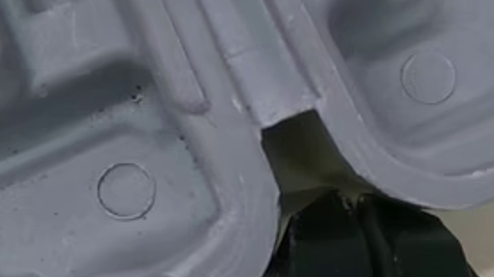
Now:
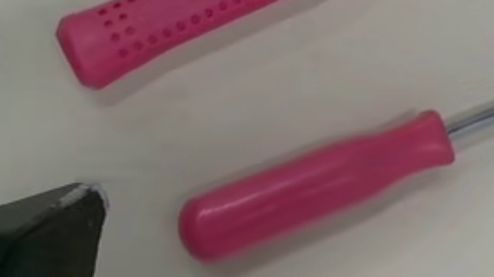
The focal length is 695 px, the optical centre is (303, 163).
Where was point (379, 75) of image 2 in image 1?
out of view
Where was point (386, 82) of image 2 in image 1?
out of view
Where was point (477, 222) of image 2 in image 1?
out of view
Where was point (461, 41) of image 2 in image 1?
out of view
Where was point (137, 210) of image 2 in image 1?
out of view
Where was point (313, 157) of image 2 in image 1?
out of view
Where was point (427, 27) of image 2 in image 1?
out of view
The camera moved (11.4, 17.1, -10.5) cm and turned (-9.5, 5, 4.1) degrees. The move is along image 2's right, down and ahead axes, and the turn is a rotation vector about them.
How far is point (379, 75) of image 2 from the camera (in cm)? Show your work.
Same point in image 1: out of view, so can't triangulate
Depth by eye ≈ 22.3 cm
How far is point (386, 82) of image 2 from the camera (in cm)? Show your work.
Same point in image 1: out of view, so can't triangulate
Depth by eye ≈ 22.3 cm
